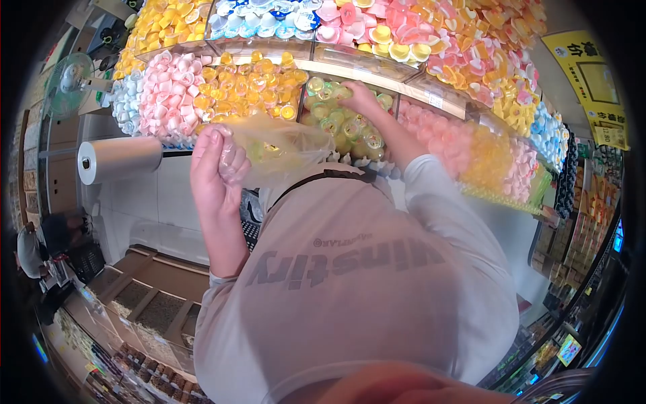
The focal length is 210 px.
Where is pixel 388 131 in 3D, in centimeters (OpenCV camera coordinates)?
(15.4, -16.9, 43.7)

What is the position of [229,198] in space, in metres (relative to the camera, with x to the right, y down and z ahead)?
(-0.127, -0.009, 0.268)

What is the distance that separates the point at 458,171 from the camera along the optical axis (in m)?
0.593

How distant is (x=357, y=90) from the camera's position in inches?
19.11

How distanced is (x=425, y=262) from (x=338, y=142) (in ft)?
1.469

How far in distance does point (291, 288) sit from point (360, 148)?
525 mm

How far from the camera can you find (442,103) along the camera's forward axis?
57.7 cm

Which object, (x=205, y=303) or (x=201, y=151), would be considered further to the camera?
(x=205, y=303)

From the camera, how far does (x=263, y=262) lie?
24.8 cm

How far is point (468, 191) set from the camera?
2.141ft

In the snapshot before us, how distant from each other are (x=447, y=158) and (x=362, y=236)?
491 mm

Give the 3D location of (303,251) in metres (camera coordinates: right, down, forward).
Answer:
(-0.021, 0.058, 0.252)

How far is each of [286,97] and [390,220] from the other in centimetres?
44.4

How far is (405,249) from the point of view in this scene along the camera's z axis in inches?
9.04

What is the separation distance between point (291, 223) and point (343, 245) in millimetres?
84

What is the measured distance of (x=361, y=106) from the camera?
1.593ft

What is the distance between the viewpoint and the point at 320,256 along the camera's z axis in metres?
0.246

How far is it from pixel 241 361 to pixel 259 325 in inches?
2.05

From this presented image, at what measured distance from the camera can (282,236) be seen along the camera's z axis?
278 mm
